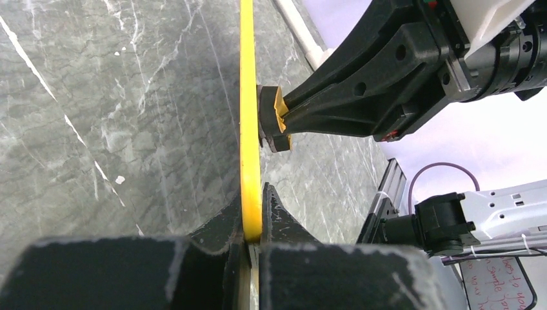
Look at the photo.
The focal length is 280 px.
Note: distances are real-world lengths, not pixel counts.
the point at column 123, row 75 to the point at column 91, row 225 dist - 5.4 in
camera depth of the point at column 91, row 225 - 7.6 in
which nearer the point at column 55, row 234 vs the point at column 123, row 75 - the point at column 55, row 234
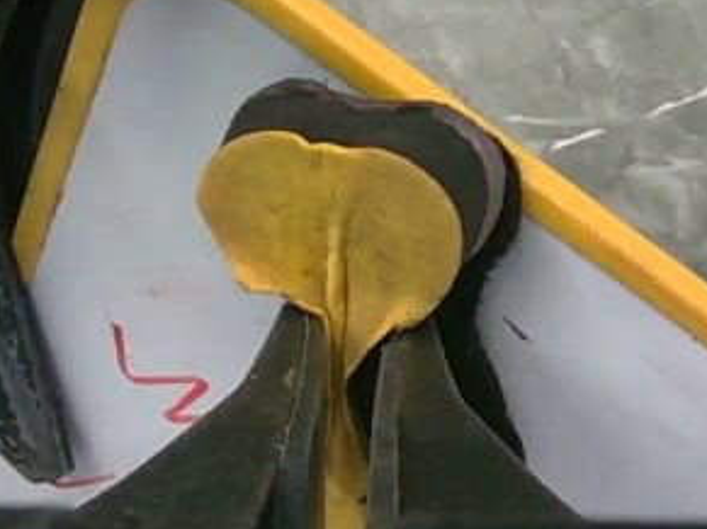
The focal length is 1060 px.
the point at column 232, row 401 to the point at column 13, row 459 dist - 5.5 in
camera depth of the point at column 88, row 299 - 7.7 in
which nearer the point at column 543, row 156 vs the point at column 232, row 401 - the point at column 232, row 401
